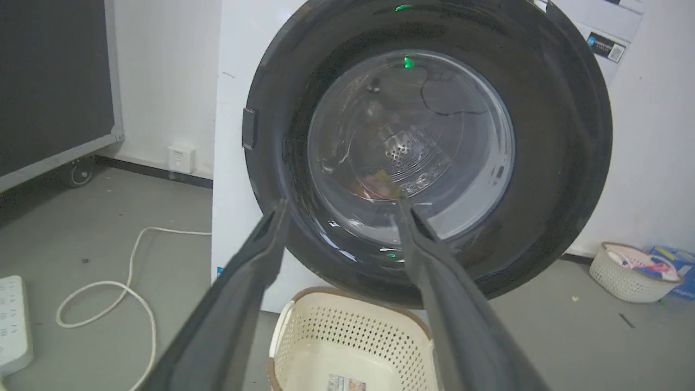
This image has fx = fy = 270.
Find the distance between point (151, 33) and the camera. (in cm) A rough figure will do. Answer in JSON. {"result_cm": 87}
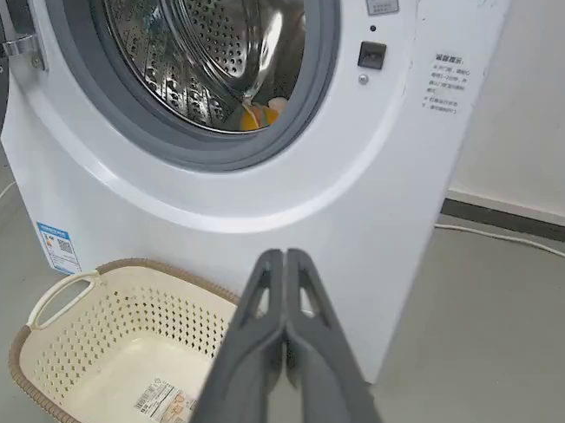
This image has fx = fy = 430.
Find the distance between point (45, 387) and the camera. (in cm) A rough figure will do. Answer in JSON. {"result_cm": 54}
